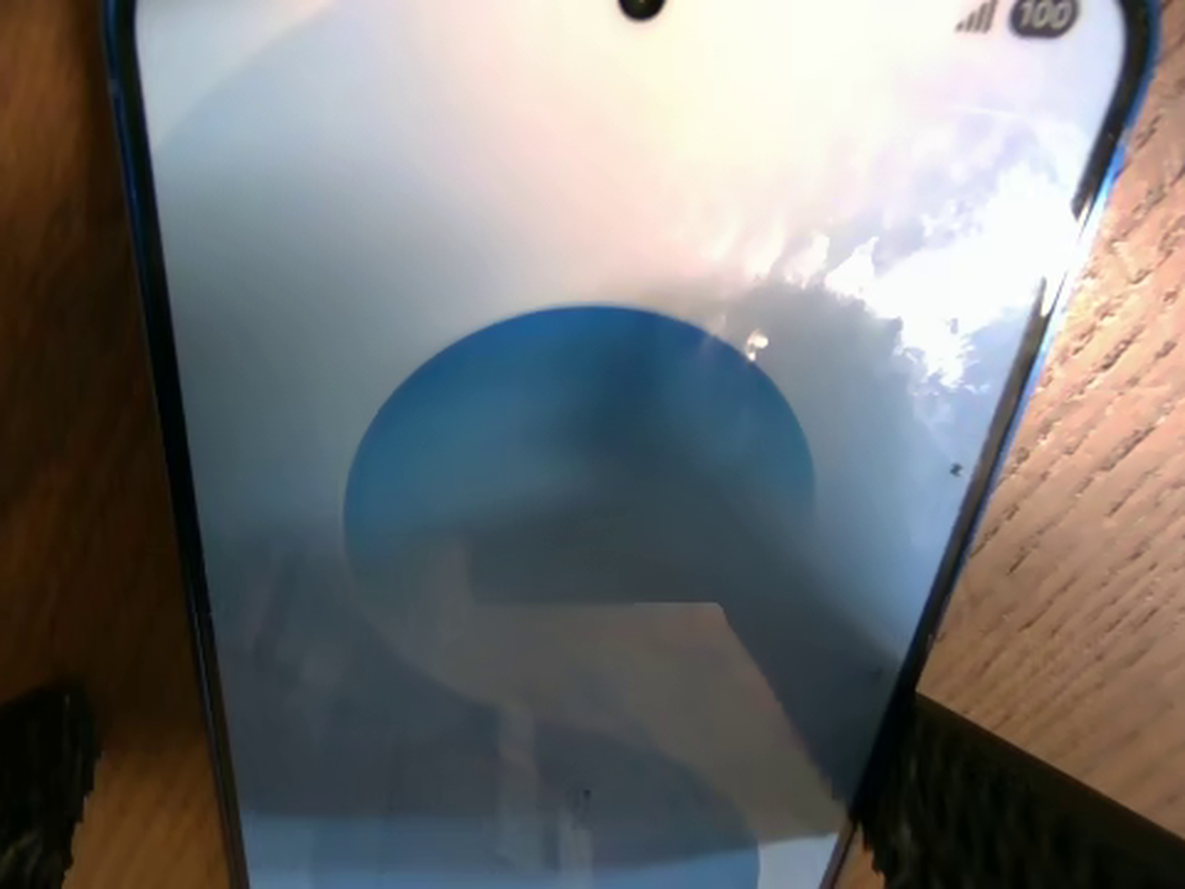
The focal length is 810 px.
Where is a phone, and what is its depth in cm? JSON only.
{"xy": [611, 262], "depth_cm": 7.1}
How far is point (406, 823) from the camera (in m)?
0.099
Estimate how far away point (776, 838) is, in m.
0.102
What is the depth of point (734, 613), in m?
0.087
